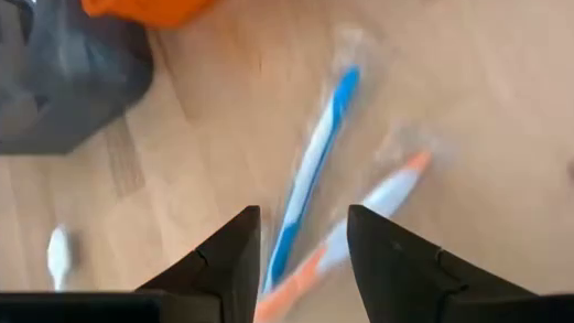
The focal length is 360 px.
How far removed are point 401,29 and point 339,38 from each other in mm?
29

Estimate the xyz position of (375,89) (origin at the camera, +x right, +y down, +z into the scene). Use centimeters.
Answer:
(4.1, -3.4, 17.1)

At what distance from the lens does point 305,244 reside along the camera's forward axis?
178mm

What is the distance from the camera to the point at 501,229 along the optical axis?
0.476ft

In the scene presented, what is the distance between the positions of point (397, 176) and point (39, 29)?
0.587 feet

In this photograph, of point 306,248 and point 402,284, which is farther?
point 306,248

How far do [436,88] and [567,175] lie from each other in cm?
5.9

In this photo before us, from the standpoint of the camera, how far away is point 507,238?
144 millimetres

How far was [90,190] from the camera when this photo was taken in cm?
24.5

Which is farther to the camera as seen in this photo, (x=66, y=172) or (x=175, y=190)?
(x=66, y=172)

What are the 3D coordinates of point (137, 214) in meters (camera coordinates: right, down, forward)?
(-0.098, 0.034, 0.226)

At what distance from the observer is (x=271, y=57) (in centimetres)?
19.5

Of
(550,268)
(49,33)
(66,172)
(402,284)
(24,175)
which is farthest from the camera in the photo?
(24,175)

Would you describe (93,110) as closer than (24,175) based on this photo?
Yes

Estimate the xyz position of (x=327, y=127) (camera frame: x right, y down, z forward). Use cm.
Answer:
(1.9, -1.6, 17.0)

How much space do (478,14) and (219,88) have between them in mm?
134

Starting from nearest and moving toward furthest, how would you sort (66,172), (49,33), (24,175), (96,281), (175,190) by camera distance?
(49,33), (175,190), (96,281), (66,172), (24,175)

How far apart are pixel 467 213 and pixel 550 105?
2.05 inches

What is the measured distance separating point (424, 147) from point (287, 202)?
7.1 centimetres

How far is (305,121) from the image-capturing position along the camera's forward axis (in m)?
0.183

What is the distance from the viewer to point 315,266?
175 millimetres

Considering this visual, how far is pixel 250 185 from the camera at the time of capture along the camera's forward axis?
193 millimetres

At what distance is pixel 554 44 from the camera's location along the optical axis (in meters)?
0.144
